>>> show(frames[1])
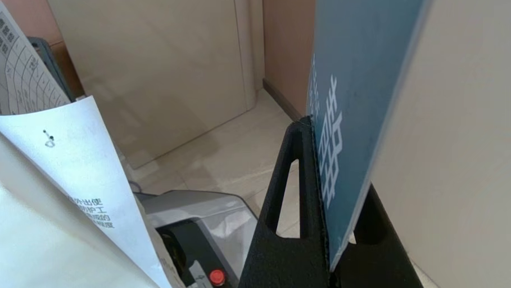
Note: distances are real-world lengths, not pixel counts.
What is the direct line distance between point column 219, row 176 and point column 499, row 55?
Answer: Roughly 78.8 centimeters
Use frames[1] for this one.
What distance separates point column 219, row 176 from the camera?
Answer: Roughly 106.7 centimeters
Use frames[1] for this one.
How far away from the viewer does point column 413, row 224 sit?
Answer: Roughly 78.5 centimeters
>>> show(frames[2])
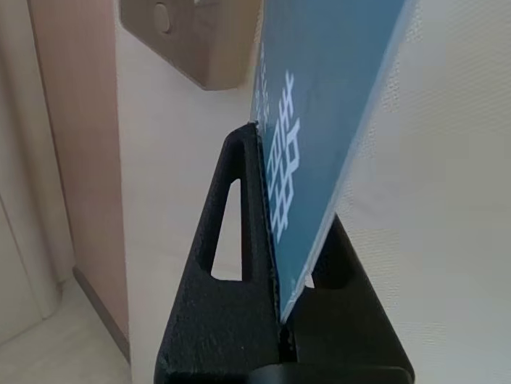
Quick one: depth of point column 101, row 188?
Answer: Roughly 67.4 centimeters
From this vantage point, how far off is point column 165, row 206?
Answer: Roughly 35.1 centimeters
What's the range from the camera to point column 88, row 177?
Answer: Roughly 70.3 centimeters
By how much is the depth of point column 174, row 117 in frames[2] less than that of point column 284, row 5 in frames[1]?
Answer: 62.3 centimeters
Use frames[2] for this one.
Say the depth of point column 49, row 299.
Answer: Roughly 96.4 centimeters
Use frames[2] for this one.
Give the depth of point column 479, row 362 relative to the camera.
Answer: Roughly 19.4 centimeters
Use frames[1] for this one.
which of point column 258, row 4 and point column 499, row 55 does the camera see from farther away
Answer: Point column 258, row 4
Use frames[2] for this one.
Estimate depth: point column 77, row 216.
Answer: Roughly 85.7 centimeters
